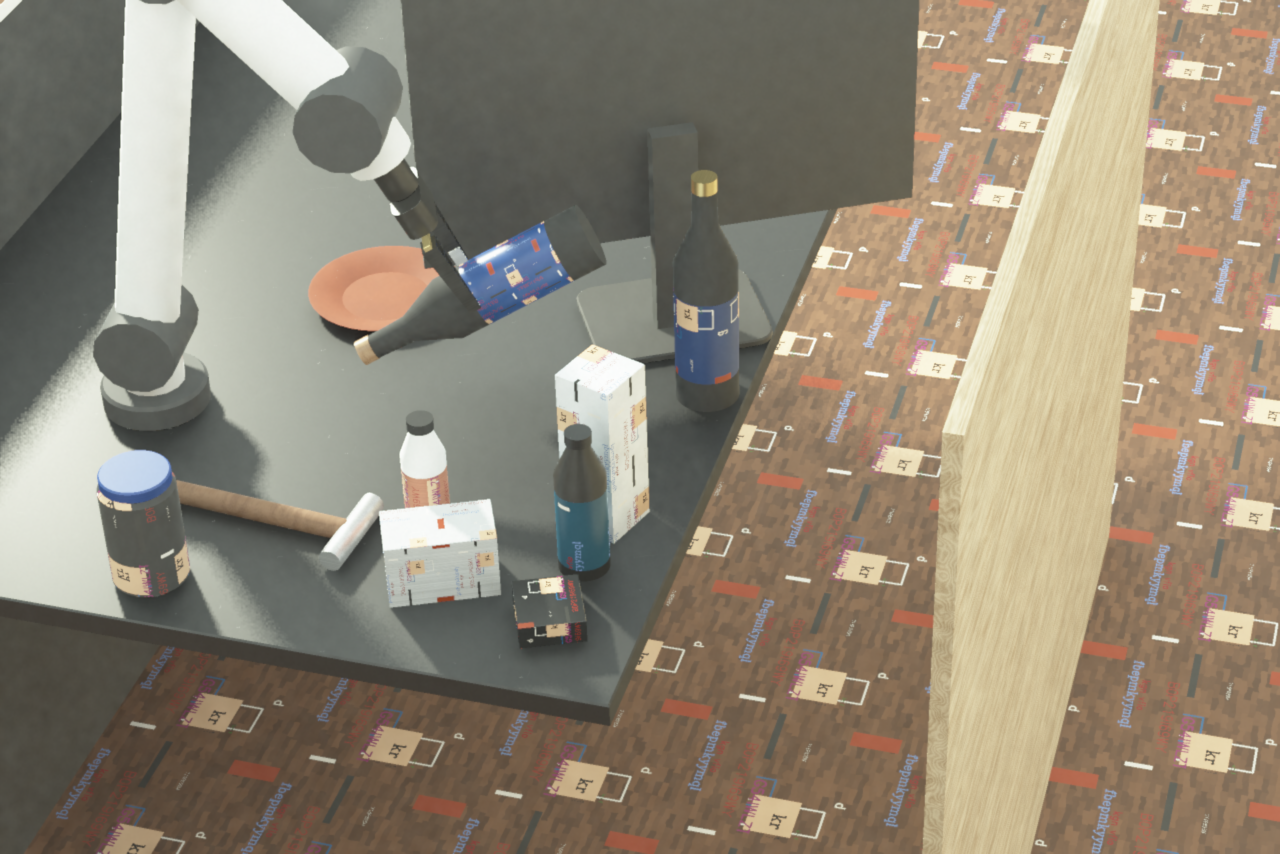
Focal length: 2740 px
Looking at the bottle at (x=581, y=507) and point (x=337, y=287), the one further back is point (x=337, y=287).
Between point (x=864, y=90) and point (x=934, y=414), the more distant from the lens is point (x=934, y=414).
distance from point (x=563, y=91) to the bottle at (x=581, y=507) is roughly 53cm
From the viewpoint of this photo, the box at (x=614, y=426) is 296cm away.
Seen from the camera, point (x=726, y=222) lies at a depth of 333cm.
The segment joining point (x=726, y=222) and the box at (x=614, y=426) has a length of 47cm.
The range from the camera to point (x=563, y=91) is 317cm.
